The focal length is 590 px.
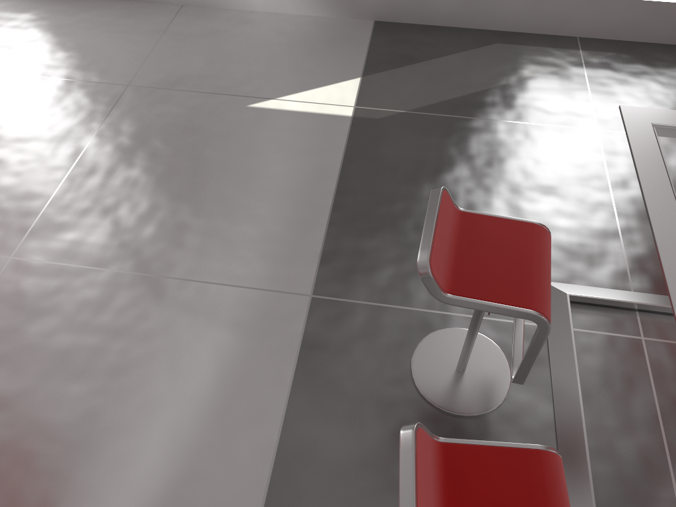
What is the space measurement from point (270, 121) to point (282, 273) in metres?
1.20

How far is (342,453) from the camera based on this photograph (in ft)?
7.36

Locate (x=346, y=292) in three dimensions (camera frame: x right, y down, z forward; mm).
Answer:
(42, 181, 2746)

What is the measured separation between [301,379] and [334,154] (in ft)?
4.78

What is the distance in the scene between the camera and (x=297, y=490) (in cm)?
215

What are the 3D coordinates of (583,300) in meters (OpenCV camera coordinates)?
(1.13, 0.22, 2.69)

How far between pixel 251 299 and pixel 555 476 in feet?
5.27

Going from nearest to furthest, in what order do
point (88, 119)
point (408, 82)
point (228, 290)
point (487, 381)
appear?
point (487, 381) < point (228, 290) < point (88, 119) < point (408, 82)

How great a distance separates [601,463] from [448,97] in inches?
94.2

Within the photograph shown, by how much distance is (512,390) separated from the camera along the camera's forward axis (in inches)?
95.2

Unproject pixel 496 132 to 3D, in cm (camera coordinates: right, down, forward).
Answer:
(96, -73, 353)

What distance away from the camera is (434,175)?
3278 mm

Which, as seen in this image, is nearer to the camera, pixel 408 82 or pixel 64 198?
pixel 64 198

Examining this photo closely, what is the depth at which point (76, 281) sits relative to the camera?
2783mm

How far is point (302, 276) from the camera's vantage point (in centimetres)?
281

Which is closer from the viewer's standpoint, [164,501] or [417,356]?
[164,501]

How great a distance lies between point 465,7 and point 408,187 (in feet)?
5.98

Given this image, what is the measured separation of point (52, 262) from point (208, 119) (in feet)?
4.25

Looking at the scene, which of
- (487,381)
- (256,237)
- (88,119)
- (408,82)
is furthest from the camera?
(408,82)

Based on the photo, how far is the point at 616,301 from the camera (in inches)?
105

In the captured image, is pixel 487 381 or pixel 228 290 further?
pixel 228 290

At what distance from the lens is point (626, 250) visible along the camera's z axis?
9.58 feet

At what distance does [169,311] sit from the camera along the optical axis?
267 centimetres
